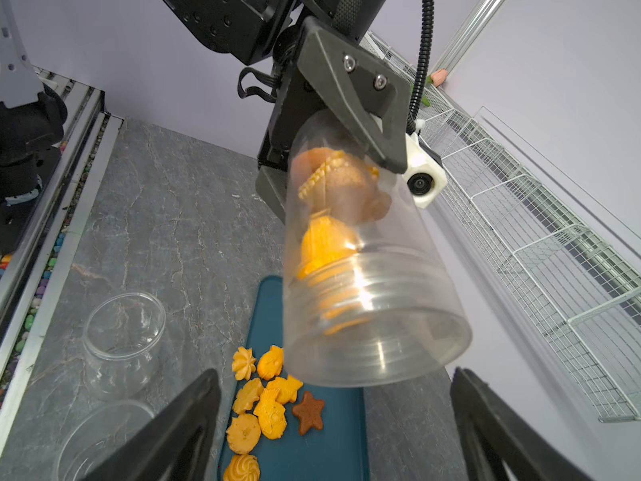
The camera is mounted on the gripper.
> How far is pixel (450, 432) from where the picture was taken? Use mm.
About 538 millimeters.
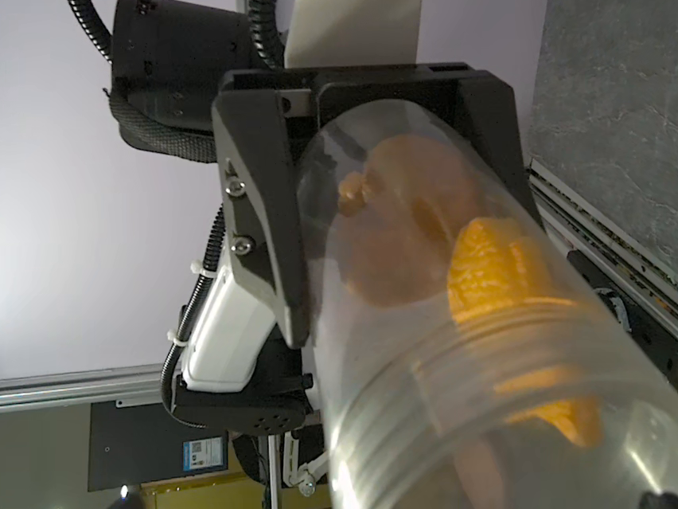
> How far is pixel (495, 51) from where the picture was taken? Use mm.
About 680 millimeters.
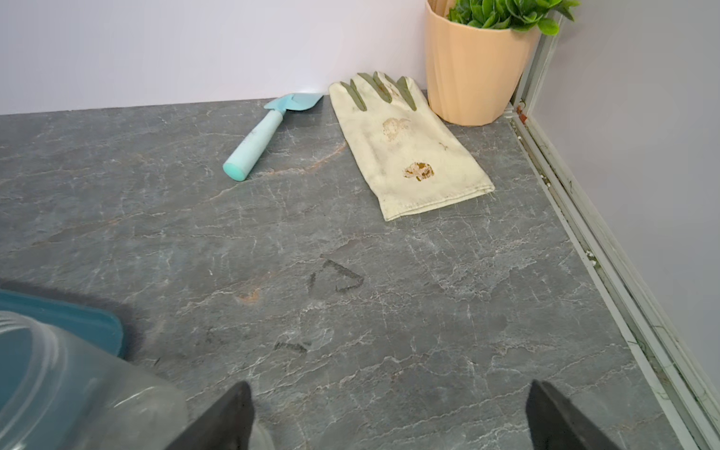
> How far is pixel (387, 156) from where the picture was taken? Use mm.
About 381 millimeters.
